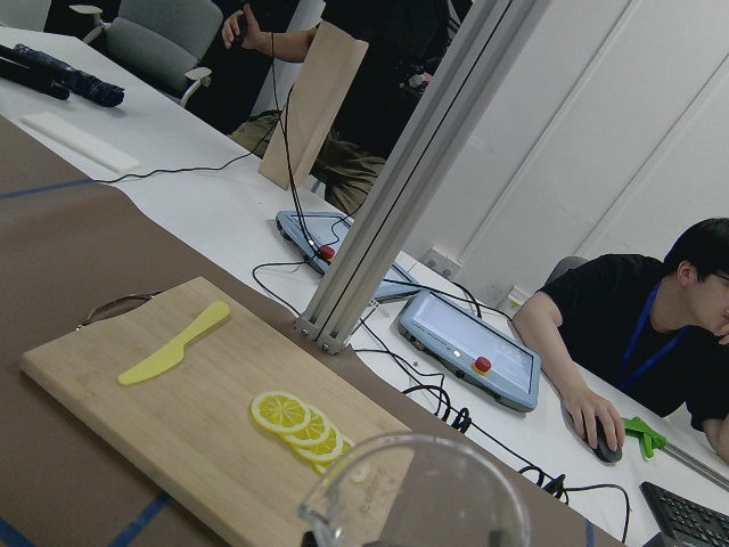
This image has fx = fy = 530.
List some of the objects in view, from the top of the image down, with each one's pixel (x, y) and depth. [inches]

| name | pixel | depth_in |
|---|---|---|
| aluminum profile post | [492, 34] | 19.6 |
| gray office chair | [163, 41] | 95.0 |
| wooden board | [334, 58] | 47.0 |
| gray office chair | [567, 263] | 65.4 |
| yellow knife | [171, 353] | 20.3 |
| yellow lemon slice | [277, 411] | 20.2 |
| wooden cutting board | [190, 429] | 18.1 |
| yellow lemon slice | [318, 429] | 20.2 |
| green plastic clamp | [649, 440] | 43.3 |
| yellow lemon slice | [329, 449] | 19.8 |
| yellow lemon slice | [321, 468] | 19.2 |
| black keyboard | [691, 524] | 35.5 |

